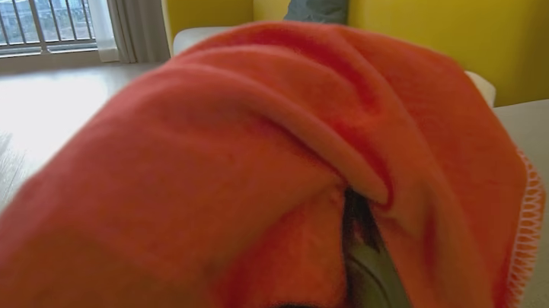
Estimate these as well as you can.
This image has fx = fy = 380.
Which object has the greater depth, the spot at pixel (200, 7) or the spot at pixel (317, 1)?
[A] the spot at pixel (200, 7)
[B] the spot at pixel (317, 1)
A

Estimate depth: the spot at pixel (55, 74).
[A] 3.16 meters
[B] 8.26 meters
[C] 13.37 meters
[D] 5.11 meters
A

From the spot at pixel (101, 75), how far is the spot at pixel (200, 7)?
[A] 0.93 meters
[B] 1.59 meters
A

